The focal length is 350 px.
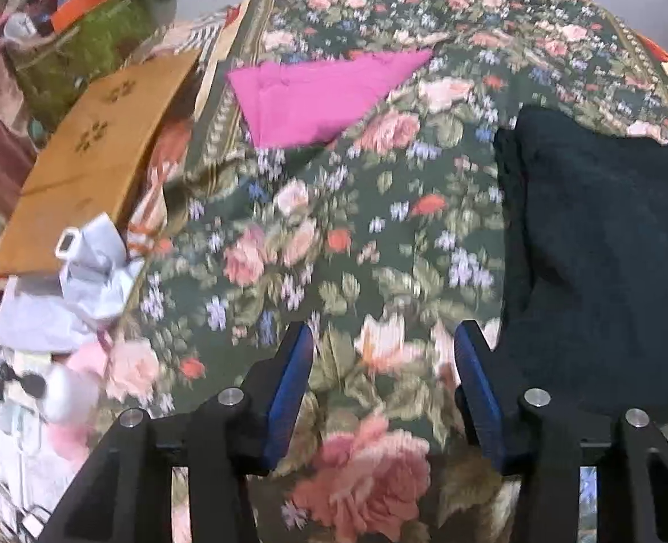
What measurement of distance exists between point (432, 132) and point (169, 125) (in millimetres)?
467

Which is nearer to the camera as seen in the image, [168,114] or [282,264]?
[282,264]

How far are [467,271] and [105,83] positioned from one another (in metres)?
0.854

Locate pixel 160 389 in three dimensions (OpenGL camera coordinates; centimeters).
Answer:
(-13.4, -9.1, -23.5)

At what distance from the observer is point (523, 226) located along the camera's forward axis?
17.9cm

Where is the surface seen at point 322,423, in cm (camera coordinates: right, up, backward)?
(-0.7, -7.4, -16.0)

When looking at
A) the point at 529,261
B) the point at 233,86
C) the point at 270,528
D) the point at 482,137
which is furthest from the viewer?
the point at 233,86

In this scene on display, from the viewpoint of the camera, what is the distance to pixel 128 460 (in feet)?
0.193

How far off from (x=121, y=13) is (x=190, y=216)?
4.401 ft

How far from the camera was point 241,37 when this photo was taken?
0.497 meters

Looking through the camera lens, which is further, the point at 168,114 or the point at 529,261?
the point at 168,114

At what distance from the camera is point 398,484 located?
0.121 meters

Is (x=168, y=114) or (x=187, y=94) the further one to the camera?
(x=187, y=94)

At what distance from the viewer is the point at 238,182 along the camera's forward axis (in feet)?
1.108

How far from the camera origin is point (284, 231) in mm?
305

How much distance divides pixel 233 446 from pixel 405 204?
0.196 meters

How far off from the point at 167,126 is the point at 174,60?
206 millimetres

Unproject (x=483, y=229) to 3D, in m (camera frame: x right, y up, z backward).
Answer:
(0.089, 0.025, -0.196)

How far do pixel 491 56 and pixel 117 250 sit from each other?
50.2 centimetres

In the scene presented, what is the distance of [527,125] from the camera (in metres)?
0.201

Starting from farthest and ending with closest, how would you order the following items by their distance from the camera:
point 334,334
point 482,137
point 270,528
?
point 482,137 → point 334,334 → point 270,528

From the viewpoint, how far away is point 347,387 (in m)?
0.168

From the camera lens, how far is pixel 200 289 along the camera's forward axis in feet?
0.951
